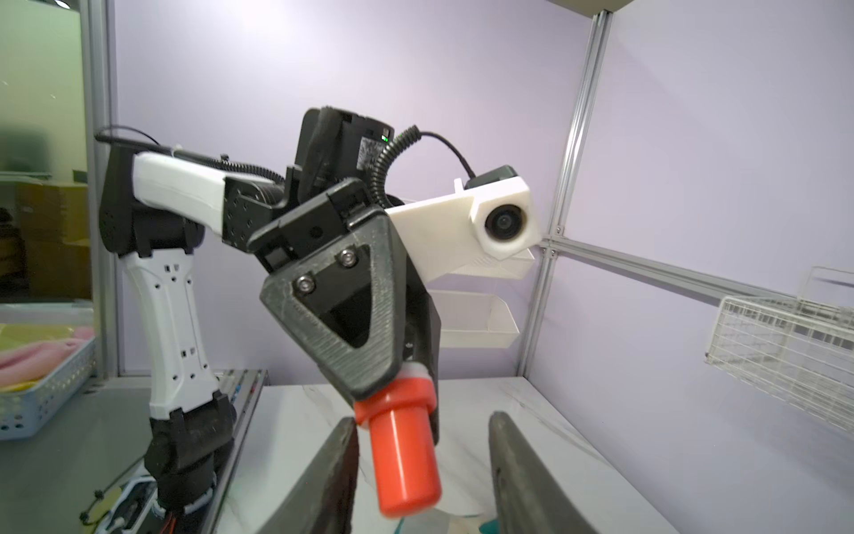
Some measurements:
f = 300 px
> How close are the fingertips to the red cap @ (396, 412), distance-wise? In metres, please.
0.016 metres
